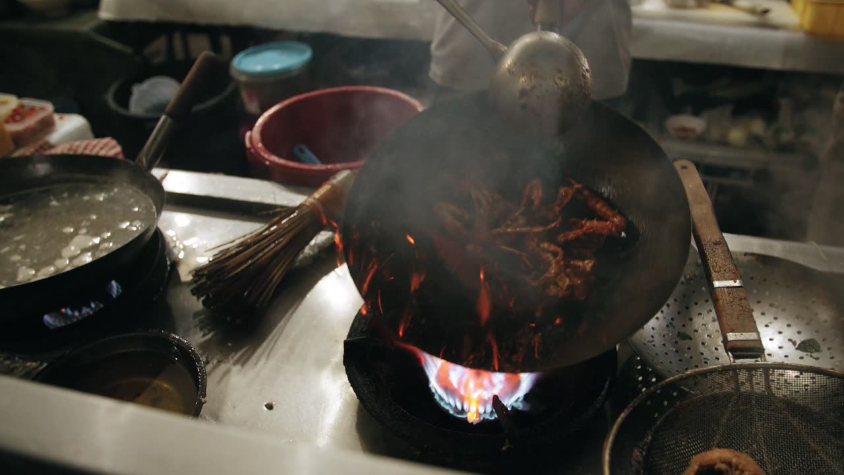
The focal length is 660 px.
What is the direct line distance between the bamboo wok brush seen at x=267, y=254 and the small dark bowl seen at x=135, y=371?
19.1 cm
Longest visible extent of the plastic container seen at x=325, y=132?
29.0 cm
